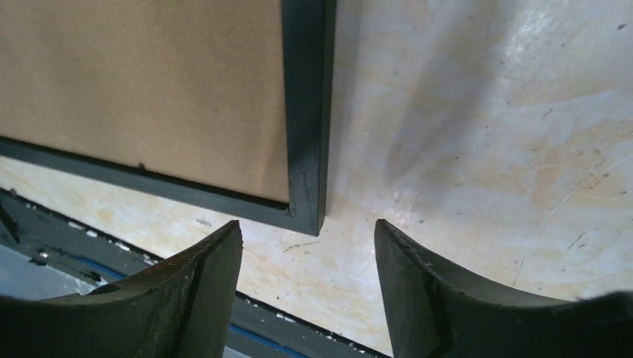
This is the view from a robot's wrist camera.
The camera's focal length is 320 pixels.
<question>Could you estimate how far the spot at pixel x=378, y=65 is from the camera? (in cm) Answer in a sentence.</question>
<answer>I'd say 11.8 centimetres.</answer>
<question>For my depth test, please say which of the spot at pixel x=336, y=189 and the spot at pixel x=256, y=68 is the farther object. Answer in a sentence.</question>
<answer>I think the spot at pixel x=336, y=189.</answer>
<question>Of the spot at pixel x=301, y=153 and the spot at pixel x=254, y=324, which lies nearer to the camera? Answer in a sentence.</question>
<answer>The spot at pixel x=301, y=153 is in front.</answer>
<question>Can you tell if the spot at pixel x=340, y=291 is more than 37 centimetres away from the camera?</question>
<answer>no</answer>
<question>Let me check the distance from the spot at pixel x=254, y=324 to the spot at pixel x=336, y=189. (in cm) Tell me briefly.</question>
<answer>roughly 20.2 centimetres</answer>
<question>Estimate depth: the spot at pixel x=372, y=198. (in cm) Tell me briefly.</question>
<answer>Roughly 16.1 centimetres from the viewpoint.</answer>
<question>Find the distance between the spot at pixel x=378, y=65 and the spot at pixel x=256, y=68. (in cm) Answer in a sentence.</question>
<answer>It comes to 4.6 centimetres.</answer>
